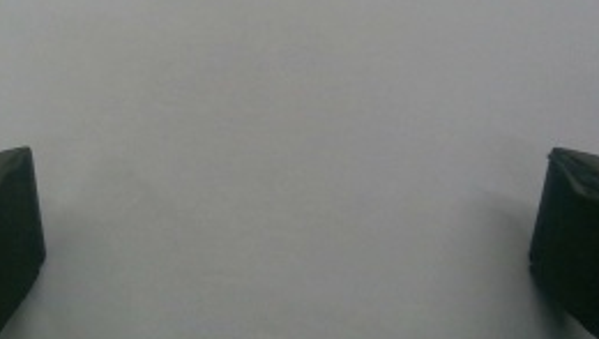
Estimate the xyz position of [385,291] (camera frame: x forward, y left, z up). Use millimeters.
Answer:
(96, -15, -22)

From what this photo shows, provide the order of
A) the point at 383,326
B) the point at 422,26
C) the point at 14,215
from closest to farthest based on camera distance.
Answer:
the point at 14,215 → the point at 383,326 → the point at 422,26

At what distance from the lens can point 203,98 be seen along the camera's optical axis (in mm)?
108

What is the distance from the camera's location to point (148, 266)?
93 mm

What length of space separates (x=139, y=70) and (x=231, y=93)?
22mm

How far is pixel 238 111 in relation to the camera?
0.107 metres

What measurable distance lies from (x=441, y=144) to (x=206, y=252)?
54mm

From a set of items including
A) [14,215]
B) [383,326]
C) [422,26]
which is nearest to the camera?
[14,215]

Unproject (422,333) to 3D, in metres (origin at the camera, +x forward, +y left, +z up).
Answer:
(0.093, -0.021, -0.028)

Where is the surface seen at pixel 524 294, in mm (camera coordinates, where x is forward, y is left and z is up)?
(99, -41, -23)

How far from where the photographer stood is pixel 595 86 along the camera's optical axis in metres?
0.118

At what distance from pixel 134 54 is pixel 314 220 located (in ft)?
0.181

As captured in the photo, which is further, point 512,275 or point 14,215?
point 512,275

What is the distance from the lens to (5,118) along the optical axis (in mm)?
101

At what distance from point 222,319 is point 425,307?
37 mm

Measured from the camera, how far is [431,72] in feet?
0.380

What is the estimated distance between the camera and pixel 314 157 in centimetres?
10.5

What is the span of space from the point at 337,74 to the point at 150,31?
4.5 centimetres

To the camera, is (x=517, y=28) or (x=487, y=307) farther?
(x=517, y=28)

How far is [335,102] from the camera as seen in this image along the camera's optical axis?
11.0 cm

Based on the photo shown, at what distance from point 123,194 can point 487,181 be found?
73 mm

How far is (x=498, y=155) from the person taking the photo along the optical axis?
0.109m
